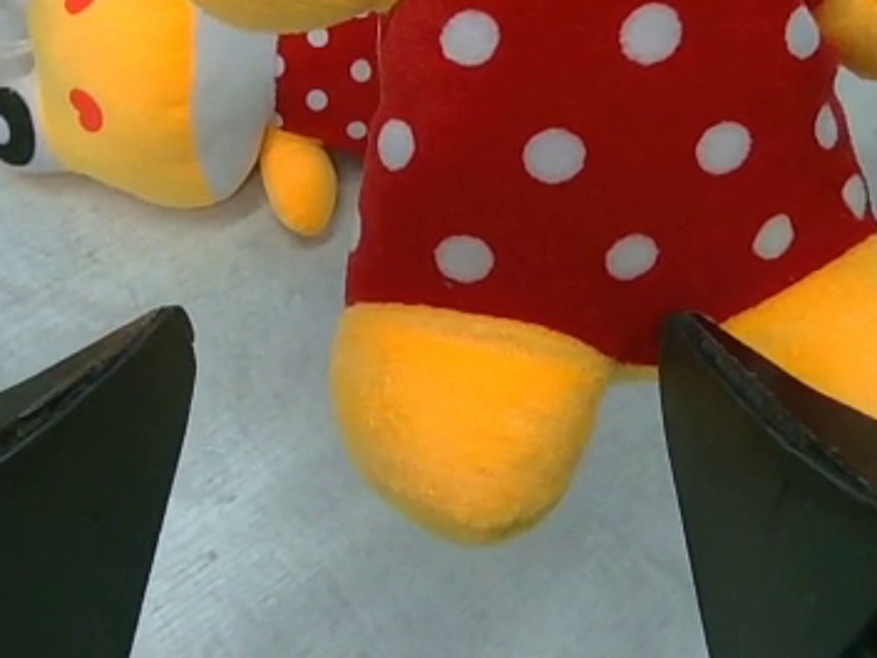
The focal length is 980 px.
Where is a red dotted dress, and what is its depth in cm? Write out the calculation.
Pixel: (612, 145)
Endpoints: (382, 57), (847, 125)
Apparent span = sqrt((847 - 382)^2 + (125 - 57)^2) = 470 px
Physical span ≈ 7.0 cm
Depth = focal length * physical span / apparent span = 980 * 7.0 / 470 = 14.6 cm
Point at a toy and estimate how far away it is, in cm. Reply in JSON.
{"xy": [155, 100], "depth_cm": 32.6}
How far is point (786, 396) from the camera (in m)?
0.105
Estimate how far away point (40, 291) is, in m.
0.362
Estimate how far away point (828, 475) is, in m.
0.084
